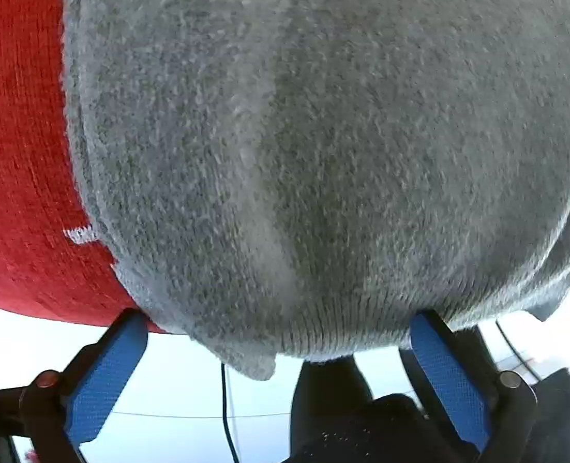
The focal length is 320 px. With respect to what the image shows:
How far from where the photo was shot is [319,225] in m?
0.09

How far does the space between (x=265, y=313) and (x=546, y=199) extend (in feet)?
0.35

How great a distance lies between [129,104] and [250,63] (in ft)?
0.10

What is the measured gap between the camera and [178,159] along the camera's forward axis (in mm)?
72

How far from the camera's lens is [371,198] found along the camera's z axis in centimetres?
8.1

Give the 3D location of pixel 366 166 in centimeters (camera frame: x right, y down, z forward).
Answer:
(2.0, -1.6, 7.7)

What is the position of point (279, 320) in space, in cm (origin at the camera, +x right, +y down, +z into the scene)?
(-0.2, 2.9, 10.2)

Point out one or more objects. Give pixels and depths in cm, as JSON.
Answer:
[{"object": "grey garment", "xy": [328, 114], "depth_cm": 7.1}]

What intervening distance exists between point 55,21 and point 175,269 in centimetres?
8.0

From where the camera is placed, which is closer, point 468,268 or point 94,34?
point 94,34

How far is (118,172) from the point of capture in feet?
0.24

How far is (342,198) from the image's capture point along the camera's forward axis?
0.266 feet

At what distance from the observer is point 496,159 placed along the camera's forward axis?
0.254 ft

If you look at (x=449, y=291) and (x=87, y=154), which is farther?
(x=449, y=291)

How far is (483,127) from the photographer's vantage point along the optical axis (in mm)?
73

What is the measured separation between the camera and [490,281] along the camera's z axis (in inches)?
3.83
